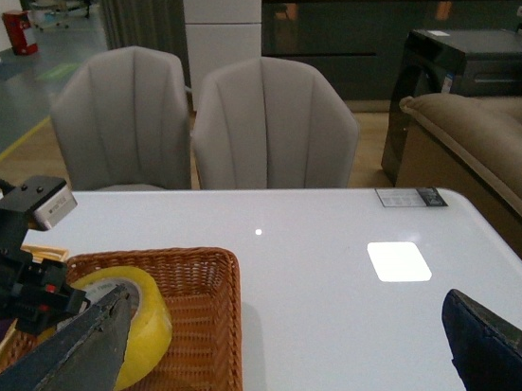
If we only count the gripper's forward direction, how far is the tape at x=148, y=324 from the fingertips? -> 7.7in
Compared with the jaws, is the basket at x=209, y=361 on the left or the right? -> left
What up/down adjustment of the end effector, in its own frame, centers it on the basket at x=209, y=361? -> down by 11.9in
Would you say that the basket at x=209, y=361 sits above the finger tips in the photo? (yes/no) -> no
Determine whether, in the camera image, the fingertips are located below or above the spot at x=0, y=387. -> above
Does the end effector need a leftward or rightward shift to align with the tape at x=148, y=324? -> left
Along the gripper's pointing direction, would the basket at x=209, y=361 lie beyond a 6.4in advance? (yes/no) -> yes
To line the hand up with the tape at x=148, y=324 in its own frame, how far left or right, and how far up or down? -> left by 4.6in, then down by 8.4in
